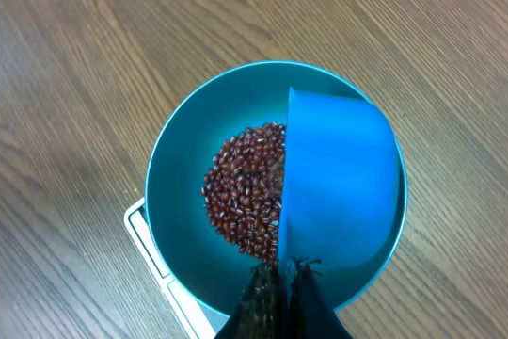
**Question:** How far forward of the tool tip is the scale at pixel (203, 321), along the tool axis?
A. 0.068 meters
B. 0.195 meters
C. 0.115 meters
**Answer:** C

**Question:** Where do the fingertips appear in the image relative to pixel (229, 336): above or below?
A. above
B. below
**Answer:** A

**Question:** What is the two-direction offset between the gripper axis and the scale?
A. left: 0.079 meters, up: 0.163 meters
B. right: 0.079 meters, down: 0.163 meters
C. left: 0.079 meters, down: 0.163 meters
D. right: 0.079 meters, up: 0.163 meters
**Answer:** C

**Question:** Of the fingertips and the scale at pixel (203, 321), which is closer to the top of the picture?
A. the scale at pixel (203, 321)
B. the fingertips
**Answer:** B

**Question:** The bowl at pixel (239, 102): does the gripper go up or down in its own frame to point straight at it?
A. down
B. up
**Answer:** B

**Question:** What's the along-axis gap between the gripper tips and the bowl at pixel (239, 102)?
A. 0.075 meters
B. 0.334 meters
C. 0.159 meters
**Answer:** C

